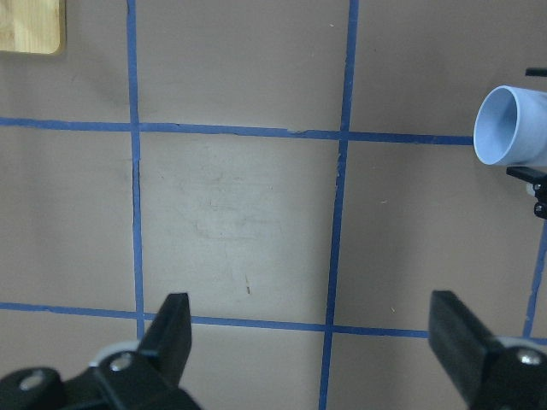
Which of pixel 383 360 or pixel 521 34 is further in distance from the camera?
pixel 383 360

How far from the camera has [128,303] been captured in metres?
0.504

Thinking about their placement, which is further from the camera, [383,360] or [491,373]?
[383,360]

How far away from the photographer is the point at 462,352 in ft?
0.384

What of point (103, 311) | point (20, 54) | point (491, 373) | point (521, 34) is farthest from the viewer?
point (103, 311)

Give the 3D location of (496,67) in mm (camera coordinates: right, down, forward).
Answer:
(230, -146, 426)

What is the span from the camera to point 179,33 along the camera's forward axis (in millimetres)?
434

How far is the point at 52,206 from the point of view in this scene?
48.2cm

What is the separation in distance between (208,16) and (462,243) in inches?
15.08

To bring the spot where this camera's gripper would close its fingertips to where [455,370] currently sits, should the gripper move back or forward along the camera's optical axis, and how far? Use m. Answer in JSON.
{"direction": "back", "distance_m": 0.037}

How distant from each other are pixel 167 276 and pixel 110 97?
0.220 m

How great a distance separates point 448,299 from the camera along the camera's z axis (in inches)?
5.23

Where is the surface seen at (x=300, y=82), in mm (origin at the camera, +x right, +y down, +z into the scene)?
(22, -133, 438)

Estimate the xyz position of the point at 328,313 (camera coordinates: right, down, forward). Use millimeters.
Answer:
(59, 135, 493)

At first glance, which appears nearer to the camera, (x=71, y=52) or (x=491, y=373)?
(x=491, y=373)

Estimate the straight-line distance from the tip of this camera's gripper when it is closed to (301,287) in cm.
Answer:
33.5

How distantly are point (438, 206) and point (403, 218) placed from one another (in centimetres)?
4.1

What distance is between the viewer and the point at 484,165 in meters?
0.447

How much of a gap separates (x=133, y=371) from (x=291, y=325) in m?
0.420

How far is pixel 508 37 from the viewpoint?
0.419 meters

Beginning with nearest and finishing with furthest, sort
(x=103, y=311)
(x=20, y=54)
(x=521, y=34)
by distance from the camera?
1. (x=521, y=34)
2. (x=20, y=54)
3. (x=103, y=311)

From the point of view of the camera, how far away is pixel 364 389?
51.2cm

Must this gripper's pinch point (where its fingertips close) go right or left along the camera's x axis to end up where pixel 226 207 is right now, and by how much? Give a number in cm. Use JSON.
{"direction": "left", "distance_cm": 7.6}

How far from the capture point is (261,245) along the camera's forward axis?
0.479 meters

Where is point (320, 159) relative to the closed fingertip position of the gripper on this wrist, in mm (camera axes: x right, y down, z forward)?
(33, -89, 295)

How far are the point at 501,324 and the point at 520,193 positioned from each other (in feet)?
0.531

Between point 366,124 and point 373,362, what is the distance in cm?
29.6
